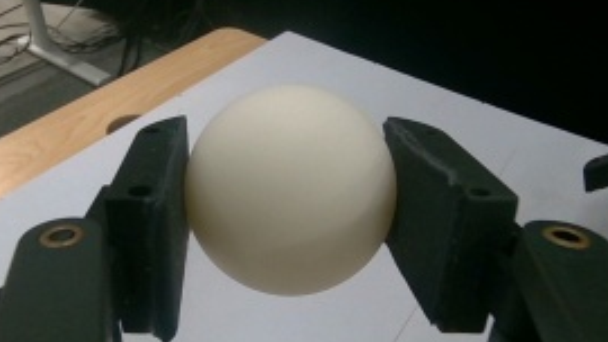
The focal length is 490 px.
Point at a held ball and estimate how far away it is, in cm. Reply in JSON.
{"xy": [291, 203], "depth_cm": 9.5}
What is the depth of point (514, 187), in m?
0.42
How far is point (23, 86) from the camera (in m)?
1.79
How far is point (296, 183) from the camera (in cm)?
9.5
